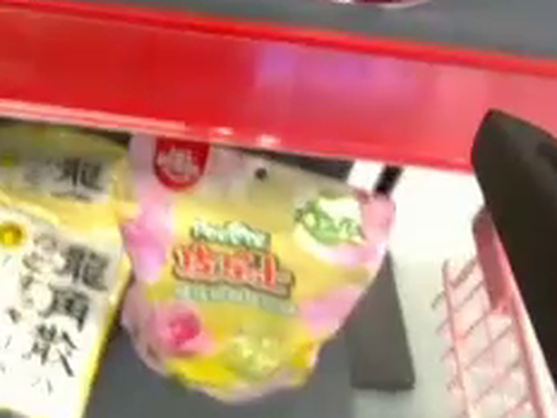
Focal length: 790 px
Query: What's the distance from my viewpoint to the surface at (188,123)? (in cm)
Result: 25 cm
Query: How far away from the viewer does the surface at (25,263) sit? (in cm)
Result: 61 cm
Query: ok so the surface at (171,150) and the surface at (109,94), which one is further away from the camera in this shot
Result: The surface at (171,150)
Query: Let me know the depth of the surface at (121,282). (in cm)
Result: 62 cm
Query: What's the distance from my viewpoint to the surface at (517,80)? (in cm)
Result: 26 cm
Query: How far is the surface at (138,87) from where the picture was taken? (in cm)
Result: 25 cm
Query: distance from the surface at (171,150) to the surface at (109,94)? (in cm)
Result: 26 cm
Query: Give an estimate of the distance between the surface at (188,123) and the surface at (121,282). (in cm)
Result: 39 cm
